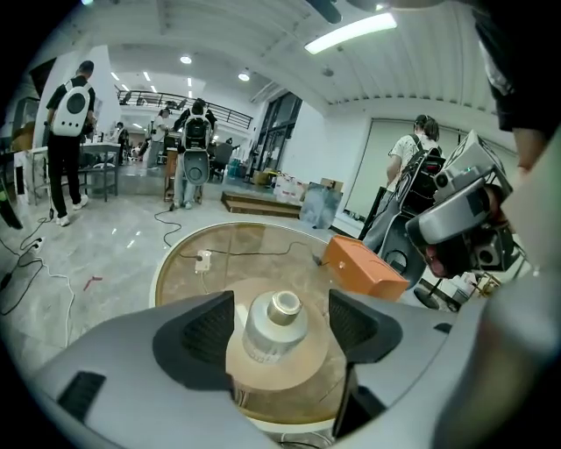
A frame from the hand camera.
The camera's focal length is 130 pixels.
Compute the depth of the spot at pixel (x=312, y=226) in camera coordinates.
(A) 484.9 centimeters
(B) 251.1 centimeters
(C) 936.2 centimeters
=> B
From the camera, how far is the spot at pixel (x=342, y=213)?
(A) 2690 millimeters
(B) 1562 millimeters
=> A
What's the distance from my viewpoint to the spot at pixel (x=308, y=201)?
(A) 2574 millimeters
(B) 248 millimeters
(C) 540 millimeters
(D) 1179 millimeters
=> A
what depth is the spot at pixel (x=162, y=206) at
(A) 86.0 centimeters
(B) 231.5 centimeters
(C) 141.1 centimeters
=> C
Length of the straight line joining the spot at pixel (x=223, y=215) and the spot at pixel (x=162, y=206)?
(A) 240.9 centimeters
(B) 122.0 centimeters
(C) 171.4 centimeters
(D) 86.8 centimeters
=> D
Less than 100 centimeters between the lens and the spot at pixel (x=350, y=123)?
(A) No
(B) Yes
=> A
